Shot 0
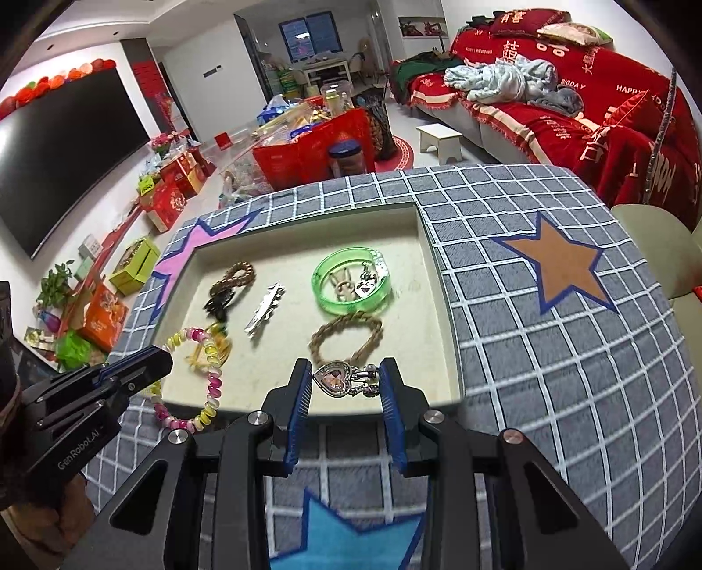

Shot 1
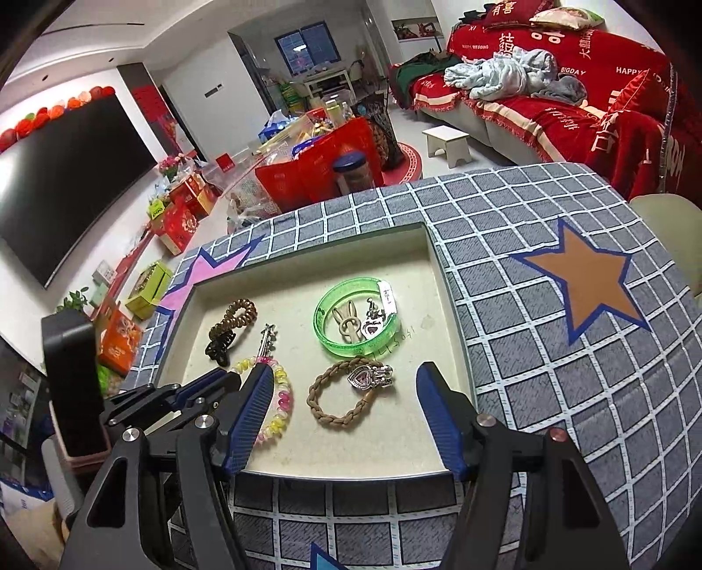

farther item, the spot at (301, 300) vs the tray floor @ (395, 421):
spot at (301, 300)
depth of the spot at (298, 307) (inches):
10.5
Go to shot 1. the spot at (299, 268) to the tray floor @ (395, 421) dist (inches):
7.1
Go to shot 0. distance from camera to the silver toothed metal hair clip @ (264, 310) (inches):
10.1
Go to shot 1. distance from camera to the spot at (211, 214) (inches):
88.0
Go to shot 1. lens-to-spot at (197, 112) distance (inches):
126.4
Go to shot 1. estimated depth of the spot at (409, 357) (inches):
7.7
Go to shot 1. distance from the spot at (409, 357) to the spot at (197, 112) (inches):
198.7
